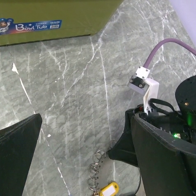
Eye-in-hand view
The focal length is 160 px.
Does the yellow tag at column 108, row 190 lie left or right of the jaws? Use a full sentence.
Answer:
To bring the tool in line with the yellow tag at column 108, row 190, nudge it right.
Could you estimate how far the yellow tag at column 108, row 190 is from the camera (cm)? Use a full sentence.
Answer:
Seen from the camera, the yellow tag at column 108, row 190 lies at a depth of 32.9 cm.
